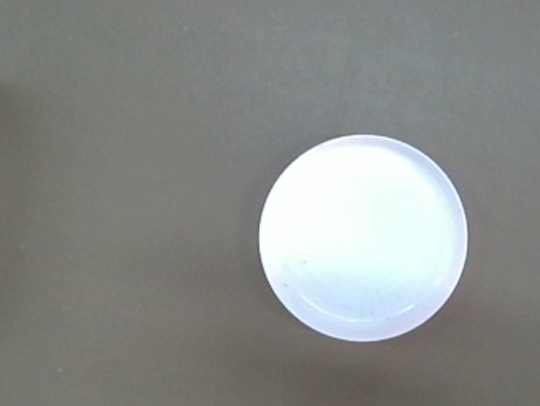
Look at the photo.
range to the pink plate at (x=362, y=236) (cm) = 56.7
range to the surface at (x=276, y=88) (cm) = 57.6
range to the surface at (x=195, y=262) (cm) = 59.9
range to the surface at (x=450, y=153) (cm) = 55.6
range to the surface at (x=380, y=280) (cm) = 56.7
range to the surface at (x=393, y=122) (cm) = 56.2
sensor-to-surface at (x=375, y=197) distance (cm) = 56.1
